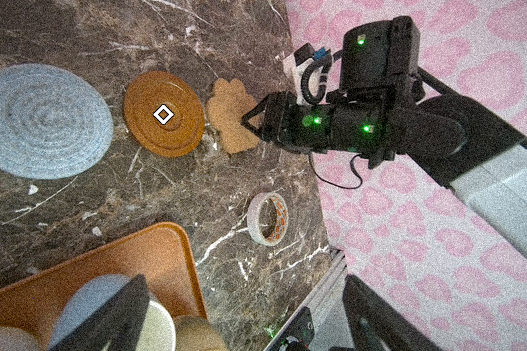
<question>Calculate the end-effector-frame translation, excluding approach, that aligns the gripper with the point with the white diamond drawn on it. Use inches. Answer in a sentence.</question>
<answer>To line the gripper up with the point with the white diamond drawn on it, it should move 4.2 in to the left and 1.0 in up.</answer>
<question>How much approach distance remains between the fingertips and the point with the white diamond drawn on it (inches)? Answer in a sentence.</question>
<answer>To be level with the point with the white diamond drawn on it, the gripper must still advance 8.7 in.</answer>
